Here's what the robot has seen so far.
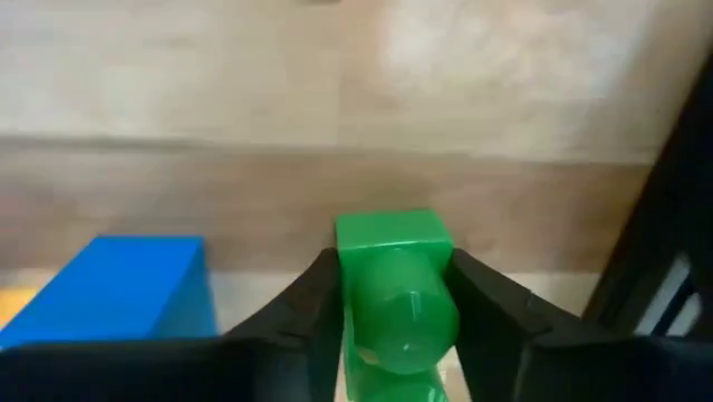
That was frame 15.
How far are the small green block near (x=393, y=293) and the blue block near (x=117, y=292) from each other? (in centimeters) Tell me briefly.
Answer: About 6.7 cm, straight-line.
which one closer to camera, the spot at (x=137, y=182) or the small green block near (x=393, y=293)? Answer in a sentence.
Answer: The small green block near (x=393, y=293) is closer to the camera.
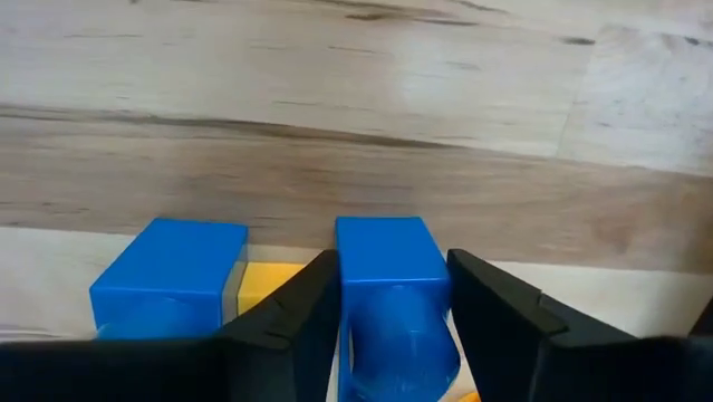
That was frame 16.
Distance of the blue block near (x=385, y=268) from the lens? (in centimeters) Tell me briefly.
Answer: Maybe 10.2 cm.
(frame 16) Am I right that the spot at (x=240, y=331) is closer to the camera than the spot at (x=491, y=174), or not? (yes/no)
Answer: Yes
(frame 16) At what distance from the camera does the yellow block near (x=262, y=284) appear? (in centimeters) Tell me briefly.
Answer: Maybe 12.4 cm.
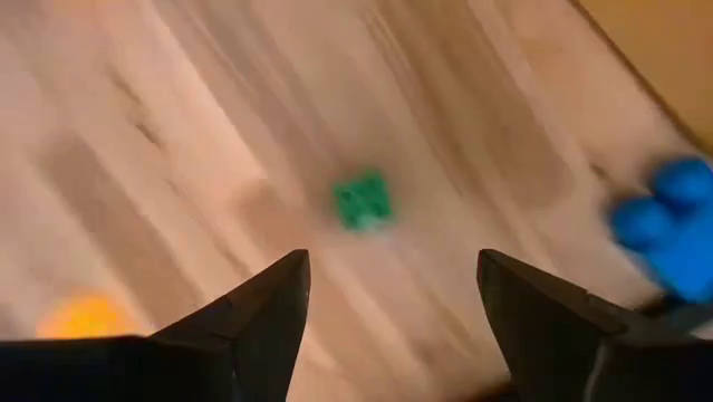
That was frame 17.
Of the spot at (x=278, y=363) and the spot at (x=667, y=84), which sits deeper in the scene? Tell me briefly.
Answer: The spot at (x=667, y=84).
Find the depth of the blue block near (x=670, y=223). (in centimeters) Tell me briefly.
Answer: Around 19.3 cm.
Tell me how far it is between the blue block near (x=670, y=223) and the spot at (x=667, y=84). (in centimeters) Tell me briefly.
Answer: 8.5 cm or so.
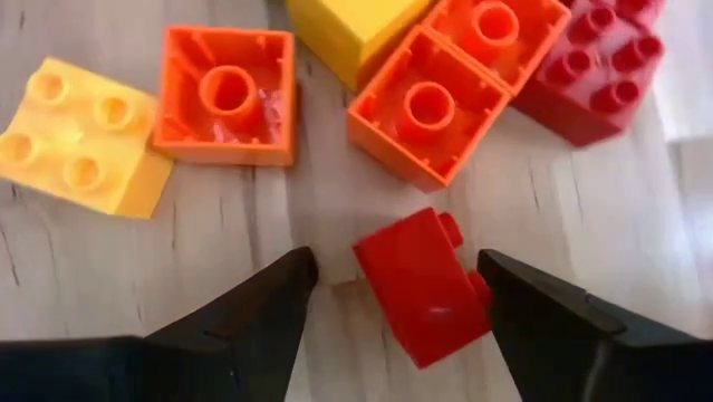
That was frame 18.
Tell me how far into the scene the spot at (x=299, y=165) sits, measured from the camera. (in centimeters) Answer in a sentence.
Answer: Its depth is about 11.0 cm.
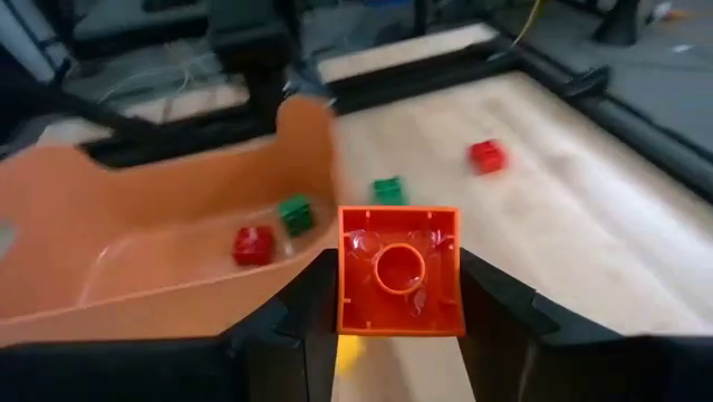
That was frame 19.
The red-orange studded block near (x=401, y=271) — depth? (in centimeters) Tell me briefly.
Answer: Roughly 9.3 cm.
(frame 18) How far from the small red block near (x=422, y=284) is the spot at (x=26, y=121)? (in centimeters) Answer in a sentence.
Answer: I'd say 10.1 cm.
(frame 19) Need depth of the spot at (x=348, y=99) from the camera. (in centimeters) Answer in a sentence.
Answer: The depth is 51.2 cm.
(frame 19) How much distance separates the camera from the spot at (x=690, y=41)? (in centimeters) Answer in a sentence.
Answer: It's 222.2 cm away.
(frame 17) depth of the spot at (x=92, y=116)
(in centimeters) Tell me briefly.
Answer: Approximately 24.3 cm.
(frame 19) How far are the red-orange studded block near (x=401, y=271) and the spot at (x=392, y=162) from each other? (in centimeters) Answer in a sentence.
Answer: It comes to 34.5 cm.
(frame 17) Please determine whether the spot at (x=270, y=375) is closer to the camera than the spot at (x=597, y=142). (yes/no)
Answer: Yes
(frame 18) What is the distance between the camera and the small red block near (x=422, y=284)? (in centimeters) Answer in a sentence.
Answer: The depth is 8.3 cm.
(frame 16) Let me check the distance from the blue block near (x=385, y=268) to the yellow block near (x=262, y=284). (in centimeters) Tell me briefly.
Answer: approx 4.7 cm
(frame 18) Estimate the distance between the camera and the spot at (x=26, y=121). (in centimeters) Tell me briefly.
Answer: 8.7 cm or so.
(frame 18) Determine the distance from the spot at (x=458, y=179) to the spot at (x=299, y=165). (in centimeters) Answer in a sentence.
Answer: I'd say 5.0 cm.
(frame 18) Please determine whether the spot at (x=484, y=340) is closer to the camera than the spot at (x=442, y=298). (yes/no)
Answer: No
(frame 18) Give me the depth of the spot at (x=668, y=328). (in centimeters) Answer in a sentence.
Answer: The depth is 6.0 cm.
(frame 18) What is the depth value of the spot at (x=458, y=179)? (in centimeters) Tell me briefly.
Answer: Around 11.4 cm.
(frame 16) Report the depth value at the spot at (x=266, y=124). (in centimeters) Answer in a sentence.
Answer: It's about 11.6 cm away.
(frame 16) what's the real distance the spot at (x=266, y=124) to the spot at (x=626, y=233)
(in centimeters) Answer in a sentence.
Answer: It's about 15.4 cm.
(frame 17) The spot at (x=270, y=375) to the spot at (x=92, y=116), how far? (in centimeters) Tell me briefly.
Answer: Best guess: 24.9 cm.
